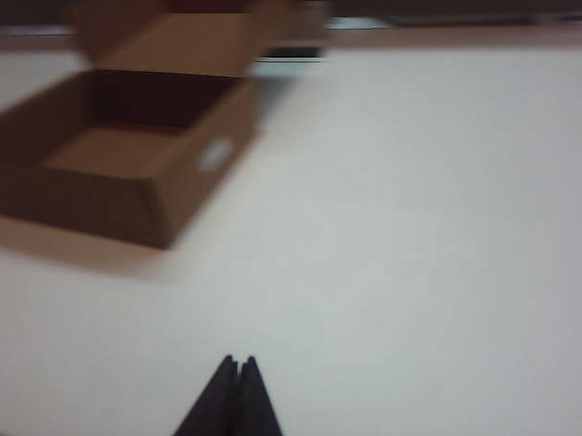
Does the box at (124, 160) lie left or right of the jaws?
Left.

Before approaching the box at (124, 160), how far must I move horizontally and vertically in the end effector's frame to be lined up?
15.2 cm to the left, 10.5 cm down.

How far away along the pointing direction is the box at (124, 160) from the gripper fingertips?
32.3 cm.

